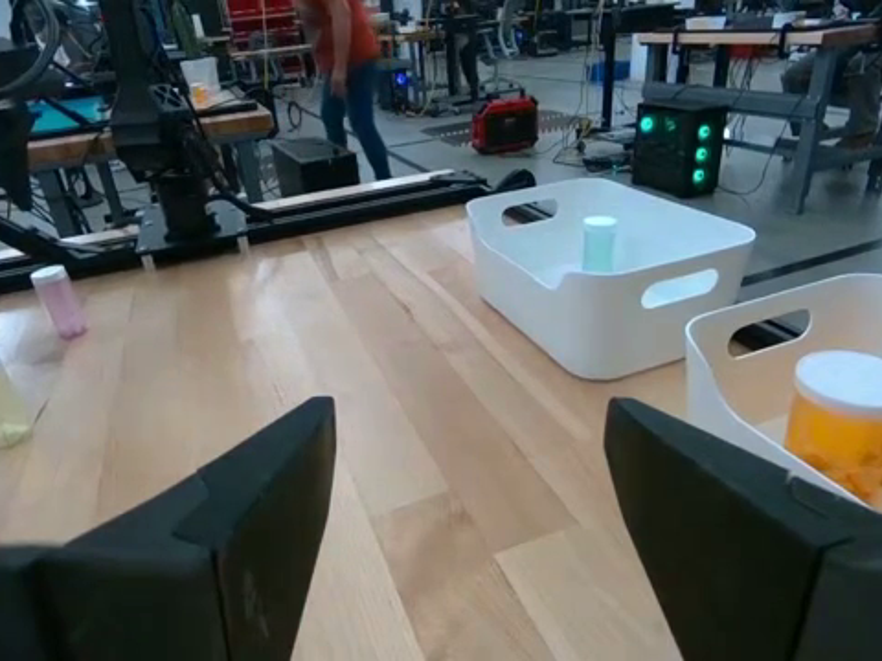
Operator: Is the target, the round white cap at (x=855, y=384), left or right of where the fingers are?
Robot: right
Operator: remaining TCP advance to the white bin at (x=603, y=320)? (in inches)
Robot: The white bin at (x=603, y=320) is 10.0 in ahead.
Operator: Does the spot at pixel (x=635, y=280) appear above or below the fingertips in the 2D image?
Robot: The spot at pixel (x=635, y=280) appears above the fingertips in the 2D image.
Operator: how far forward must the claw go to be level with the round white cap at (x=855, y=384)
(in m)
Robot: Approx. 0.139 m.
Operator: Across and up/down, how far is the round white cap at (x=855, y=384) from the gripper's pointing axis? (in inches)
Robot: It's 7.2 in right and 2.2 in down.
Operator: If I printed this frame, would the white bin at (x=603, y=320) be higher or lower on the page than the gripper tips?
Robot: In the frame, the white bin at (x=603, y=320) appears higher than the gripper tips.
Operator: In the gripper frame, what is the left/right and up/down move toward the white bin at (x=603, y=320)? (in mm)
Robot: Shift 106 mm right and 67 mm down.
